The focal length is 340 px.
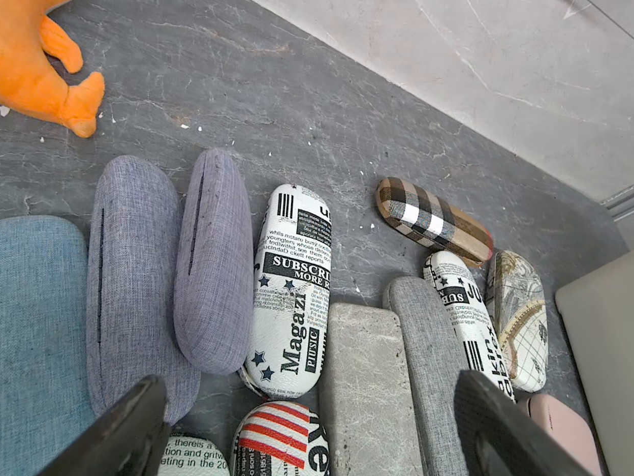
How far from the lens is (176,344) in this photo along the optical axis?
19.9 cm

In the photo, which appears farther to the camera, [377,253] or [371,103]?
[371,103]

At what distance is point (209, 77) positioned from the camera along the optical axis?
14.47 inches

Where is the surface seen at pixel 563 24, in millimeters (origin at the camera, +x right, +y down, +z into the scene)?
(373, -303, 495)

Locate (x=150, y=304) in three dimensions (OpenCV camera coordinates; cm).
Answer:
(-9.3, 3.4, 19.3)

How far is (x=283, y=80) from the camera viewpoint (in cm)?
42.5

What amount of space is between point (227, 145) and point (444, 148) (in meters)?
0.36

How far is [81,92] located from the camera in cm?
26.4

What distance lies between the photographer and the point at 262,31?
455 millimetres

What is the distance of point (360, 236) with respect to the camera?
1.198 feet

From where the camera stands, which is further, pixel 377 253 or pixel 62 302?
pixel 377 253

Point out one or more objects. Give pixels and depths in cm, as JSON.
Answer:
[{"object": "newspaper-print cases", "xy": [290, 284], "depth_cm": 25.9}]

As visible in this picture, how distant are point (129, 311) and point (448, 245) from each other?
32.1 cm

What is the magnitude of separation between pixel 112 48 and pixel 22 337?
0.28m

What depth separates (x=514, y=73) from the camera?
22.04 inches

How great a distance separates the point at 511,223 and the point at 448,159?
0.13 meters

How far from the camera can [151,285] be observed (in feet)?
0.65

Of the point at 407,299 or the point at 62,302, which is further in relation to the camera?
the point at 407,299
